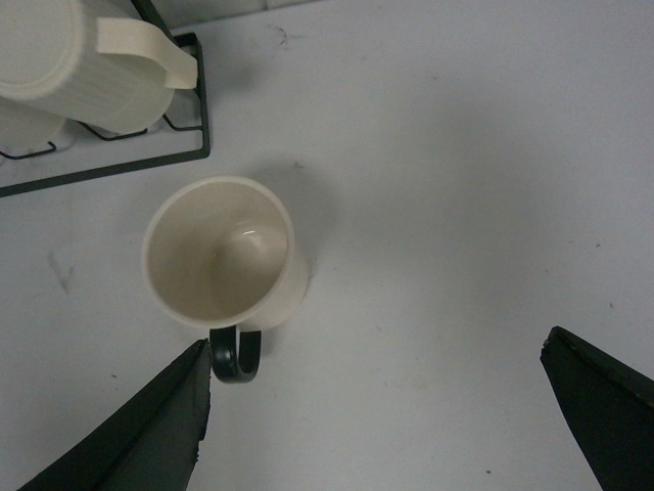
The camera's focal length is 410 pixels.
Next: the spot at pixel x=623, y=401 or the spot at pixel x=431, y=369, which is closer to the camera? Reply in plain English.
The spot at pixel x=623, y=401 is closest.
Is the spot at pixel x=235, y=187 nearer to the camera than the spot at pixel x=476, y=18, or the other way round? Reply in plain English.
It's the spot at pixel x=235, y=187.
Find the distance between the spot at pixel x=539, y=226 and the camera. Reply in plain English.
12.0 inches or so.
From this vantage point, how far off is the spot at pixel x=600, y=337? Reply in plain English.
11.0 inches or so.
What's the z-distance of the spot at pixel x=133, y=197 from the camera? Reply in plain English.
Its depth is about 13.6 inches.
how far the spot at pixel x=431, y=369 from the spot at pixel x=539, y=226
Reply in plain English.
Best guess: 5.3 inches.
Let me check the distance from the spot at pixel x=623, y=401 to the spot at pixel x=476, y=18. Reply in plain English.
~15.0 inches
